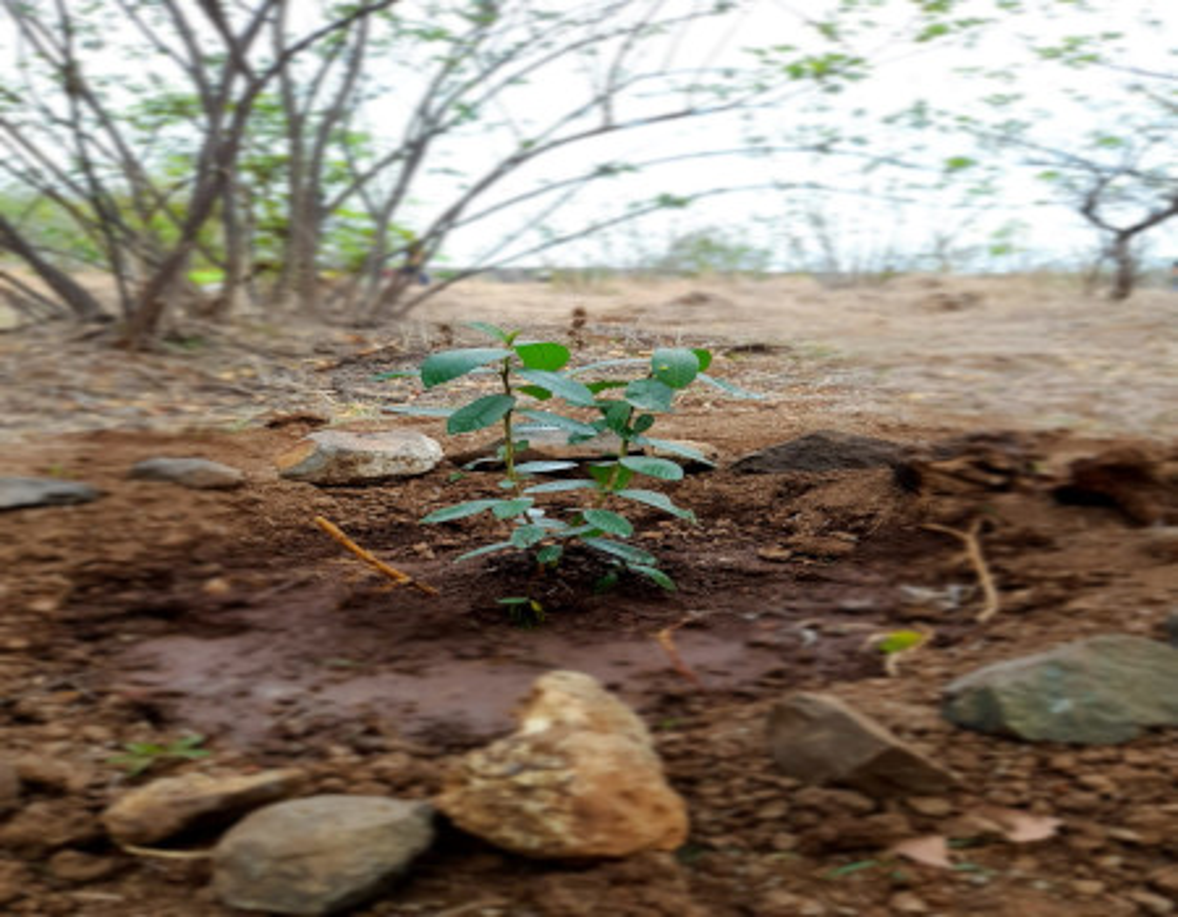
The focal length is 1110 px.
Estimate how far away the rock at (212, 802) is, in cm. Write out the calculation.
Edges: (109, 837), (300, 769)
Physical size ≈ 23.4 cm
Size in pixels = √((300 − 109)² + (837 − 769)²) = 203 px
Distance from the camera = focal length × physical size ÷ size in pixels = 1110 × 23.4 ÷ 203 = 128.0 cm
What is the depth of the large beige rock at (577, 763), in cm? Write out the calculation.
Edges: (433, 801), (685, 801)
Physical size ≈ 27.6 cm
Size in pixels = 685 − 433 = 252 px
Distance from the camera = focal length × physical size ÷ size in pixels = 1110 × 27.6 ÷ 252 = 121.6 cm
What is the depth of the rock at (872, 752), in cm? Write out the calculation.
Edges: (766, 744), (958, 780)
Physical size ≈ 22.7 cm
Size in pixels = √((958 − 766)² + (780 − 744)²) = 195 px
Distance from the camera = focal length × physical size ÷ size in pixels = 1110 × 22.7 ÷ 195 = 129.2 cm
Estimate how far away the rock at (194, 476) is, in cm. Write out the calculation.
Edges: (129, 470), (245, 479)
Physical size ≈ 26.9 cm
Size in pixels = √((245 − 129)² + (479 − 470)²) = 116 px
Distance from the camera = focal length × physical size ÷ size in pixels = 1110 × 26.9 ÷ 116 = 257.4 cm
